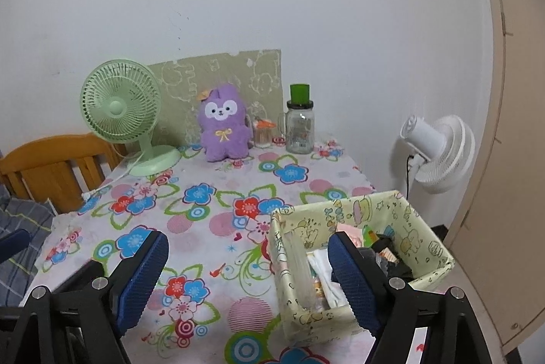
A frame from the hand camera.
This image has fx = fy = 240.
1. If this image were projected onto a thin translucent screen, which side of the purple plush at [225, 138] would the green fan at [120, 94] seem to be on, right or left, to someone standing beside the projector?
Left
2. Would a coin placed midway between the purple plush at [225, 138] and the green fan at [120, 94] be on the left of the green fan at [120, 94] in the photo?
No
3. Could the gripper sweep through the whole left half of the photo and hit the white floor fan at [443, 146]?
No
